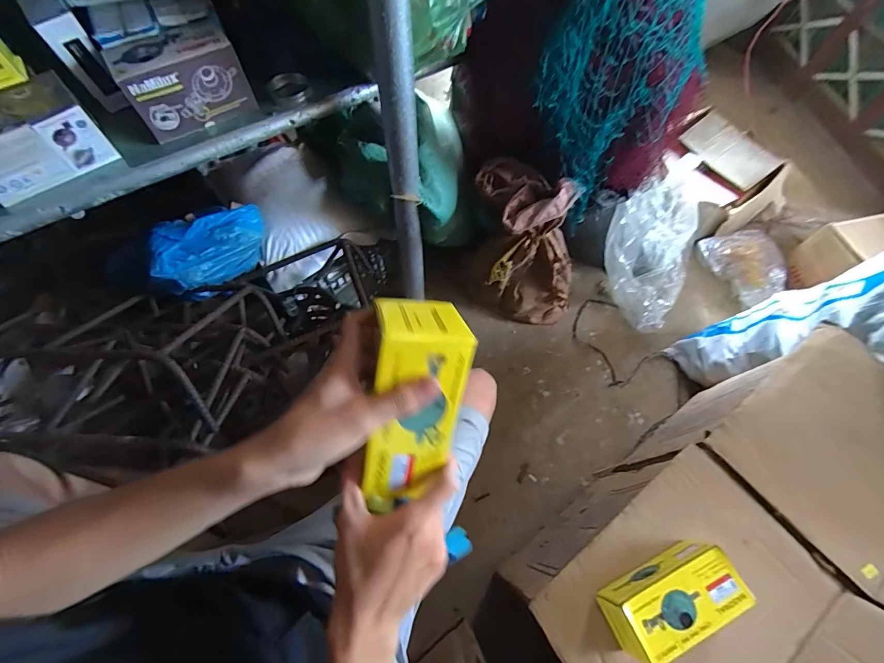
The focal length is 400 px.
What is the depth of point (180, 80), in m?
0.583
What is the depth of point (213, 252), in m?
0.781
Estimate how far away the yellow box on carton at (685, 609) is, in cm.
50.1
